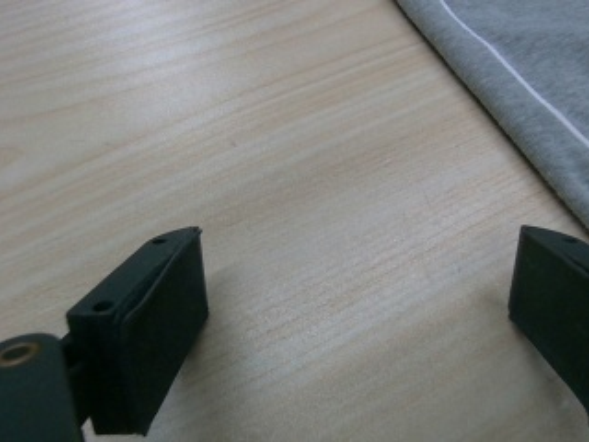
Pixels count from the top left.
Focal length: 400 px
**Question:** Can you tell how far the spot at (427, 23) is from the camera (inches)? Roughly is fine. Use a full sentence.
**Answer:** The camera sees the spot at (427, 23) at a depth of 7 in.

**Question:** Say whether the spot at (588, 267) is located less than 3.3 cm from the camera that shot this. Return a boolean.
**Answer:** False

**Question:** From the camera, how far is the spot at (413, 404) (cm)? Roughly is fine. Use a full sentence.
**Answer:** In camera coordinates, the spot at (413, 404) has a depth of 10 cm.

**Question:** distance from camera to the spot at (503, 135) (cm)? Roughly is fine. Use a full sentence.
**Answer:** Looking through the camera, the spot at (503, 135) is about 14 cm away.

